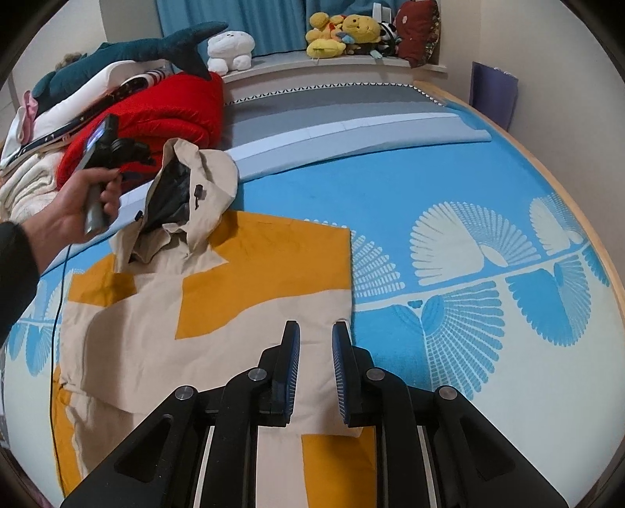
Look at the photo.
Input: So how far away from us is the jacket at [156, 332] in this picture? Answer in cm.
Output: I'd estimate 27.3 cm.
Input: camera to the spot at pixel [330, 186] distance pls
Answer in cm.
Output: Depth: 41.7 cm.
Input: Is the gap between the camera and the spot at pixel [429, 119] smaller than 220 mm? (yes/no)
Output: no
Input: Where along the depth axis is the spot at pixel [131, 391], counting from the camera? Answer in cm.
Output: Approximately 22.4 cm.
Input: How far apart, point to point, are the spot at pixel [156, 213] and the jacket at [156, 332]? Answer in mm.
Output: roughly 223 mm
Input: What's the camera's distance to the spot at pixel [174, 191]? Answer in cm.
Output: It's about 40.1 cm away.
